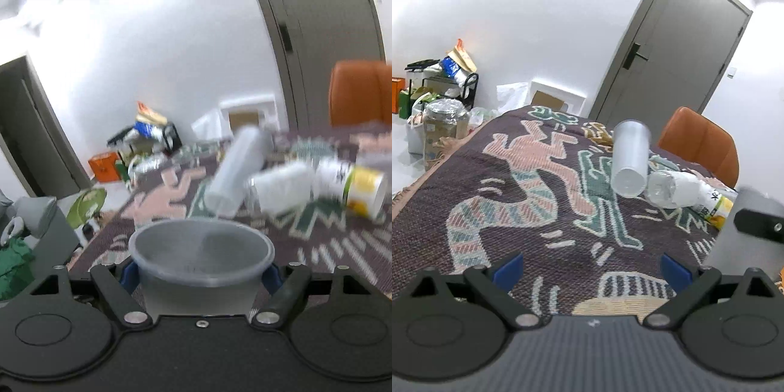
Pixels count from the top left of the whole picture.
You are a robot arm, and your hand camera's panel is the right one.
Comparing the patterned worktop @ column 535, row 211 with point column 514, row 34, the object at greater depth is point column 514, row 34.
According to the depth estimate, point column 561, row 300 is 181 millimeters from the camera.
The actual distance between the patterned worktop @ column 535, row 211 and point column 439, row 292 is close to 189 millimeters.
